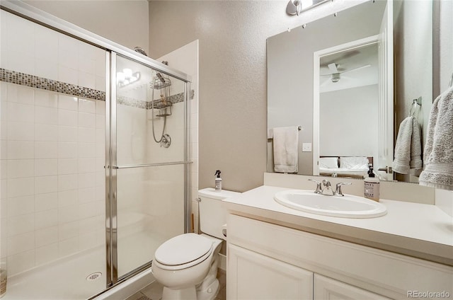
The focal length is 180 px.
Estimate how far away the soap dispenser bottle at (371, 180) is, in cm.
96.5
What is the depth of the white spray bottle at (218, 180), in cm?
159.4
